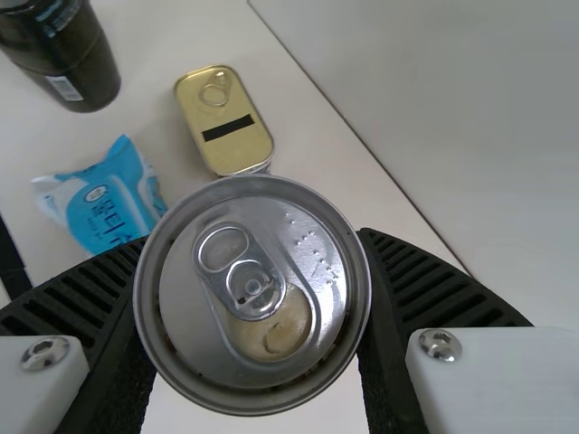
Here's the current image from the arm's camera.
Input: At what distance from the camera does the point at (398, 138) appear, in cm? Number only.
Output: 31.6
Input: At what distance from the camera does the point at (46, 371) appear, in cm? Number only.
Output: 5.9
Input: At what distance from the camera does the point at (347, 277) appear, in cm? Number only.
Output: 8.9
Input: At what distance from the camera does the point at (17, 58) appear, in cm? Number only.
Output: 26.0
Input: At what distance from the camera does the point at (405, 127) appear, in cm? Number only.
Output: 30.0
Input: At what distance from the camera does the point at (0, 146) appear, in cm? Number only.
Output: 31.2
